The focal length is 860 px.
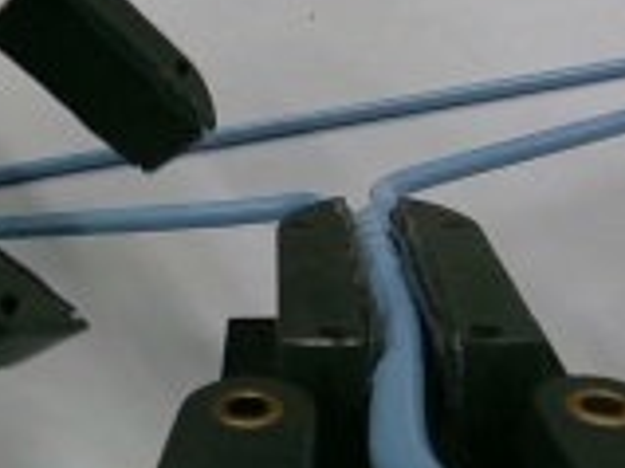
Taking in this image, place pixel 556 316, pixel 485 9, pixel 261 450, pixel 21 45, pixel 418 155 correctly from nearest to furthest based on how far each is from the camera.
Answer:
pixel 261 450 < pixel 21 45 < pixel 556 316 < pixel 418 155 < pixel 485 9

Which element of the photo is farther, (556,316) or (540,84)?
(540,84)

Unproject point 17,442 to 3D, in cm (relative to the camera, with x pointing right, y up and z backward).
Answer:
(-5.9, -4.2, -17.1)

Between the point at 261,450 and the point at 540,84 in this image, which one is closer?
the point at 261,450

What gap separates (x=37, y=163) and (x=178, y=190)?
4.3 centimetres

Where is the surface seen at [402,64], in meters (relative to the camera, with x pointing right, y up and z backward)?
(0.025, 0.047, -0.239)

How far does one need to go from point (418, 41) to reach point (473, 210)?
2.73 inches

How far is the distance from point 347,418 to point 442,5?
0.664 feet

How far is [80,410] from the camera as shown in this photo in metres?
0.174

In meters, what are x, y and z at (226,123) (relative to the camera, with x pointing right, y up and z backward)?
(-0.023, 0.030, -0.231)

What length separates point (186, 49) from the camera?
10.14 inches

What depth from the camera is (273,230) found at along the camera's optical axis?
0.666 feet

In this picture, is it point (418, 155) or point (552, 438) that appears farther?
point (418, 155)

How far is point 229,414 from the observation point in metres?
0.069

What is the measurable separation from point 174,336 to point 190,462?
0.122 m

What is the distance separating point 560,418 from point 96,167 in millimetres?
177

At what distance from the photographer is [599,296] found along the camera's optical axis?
176 millimetres

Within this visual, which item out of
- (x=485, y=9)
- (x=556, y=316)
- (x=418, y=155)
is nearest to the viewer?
(x=556, y=316)

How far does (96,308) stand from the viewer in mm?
192

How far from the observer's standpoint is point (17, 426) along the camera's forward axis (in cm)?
17.3

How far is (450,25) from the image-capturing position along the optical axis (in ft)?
0.815

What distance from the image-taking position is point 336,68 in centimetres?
24.2

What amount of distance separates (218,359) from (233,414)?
0.362ft
